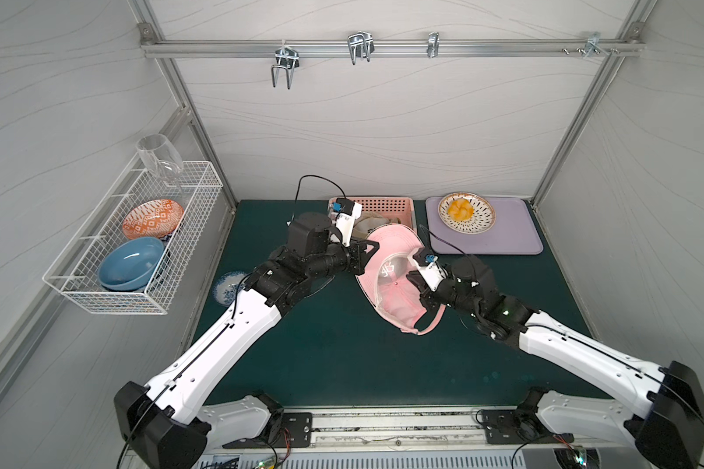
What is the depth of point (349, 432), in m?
0.76
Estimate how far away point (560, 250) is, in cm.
114.9
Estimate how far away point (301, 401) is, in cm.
78.6
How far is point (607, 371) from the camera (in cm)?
45.7
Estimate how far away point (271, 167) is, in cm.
113.7
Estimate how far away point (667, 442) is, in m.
0.41
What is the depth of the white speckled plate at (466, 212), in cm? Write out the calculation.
Endpoints: (438, 212), (494, 212)
True span ≈ 20.1 cm
Span in the image = 494 - 438 = 56 px
Focal length ≈ 320 px
Depth = focal length × true span / span in the image = 320 × 20.1 / 56 = 114.9 cm
